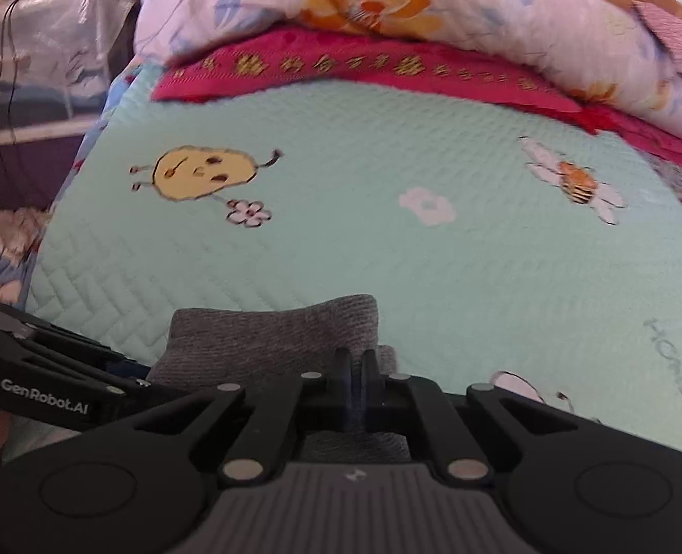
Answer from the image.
How far does the camera sit from the red blanket @ (356, 71) in mm? Tell me briefly.
=> Approximately 450 millimetres.
How far does the camera sit from the spot at (179, 81) in mm? Tell me briefly.
=> Approximately 375 millimetres.
How far does the camera sit from the spot at (574, 91) in mm? Tell me briefly.
=> Approximately 551 millimetres.
How far does the camera sit from the spot at (530, 137) in mm? Tell me briefly.
=> Approximately 479 millimetres.
How far does the camera sit from the spot at (409, 485) in mm? Tell me briefly.
=> Approximately 54 millimetres.
How far does the camera sit from the spot at (609, 226) in mm? Tell me briefly.
=> Approximately 390 millimetres.
Find the real distance, not the image one, between the red blanket @ (356, 71) and the spot at (530, 137). In mm, please. Tell me briefly.
=> Roughly 265 millimetres in a straight line.
Work out how far the spot at (79, 243) is from the camera's viewpoint. In mm, please. Tell me briefly.
=> The depth is 240 millimetres.
